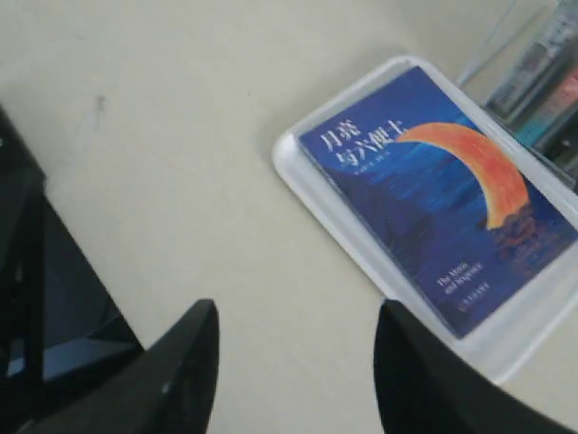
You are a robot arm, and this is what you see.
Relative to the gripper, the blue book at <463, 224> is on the right.
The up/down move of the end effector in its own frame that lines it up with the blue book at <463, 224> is 7.9 cm down.
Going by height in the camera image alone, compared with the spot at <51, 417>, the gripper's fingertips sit higher.
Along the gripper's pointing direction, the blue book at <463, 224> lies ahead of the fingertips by 26.5 cm.
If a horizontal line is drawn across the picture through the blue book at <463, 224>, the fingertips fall below it.
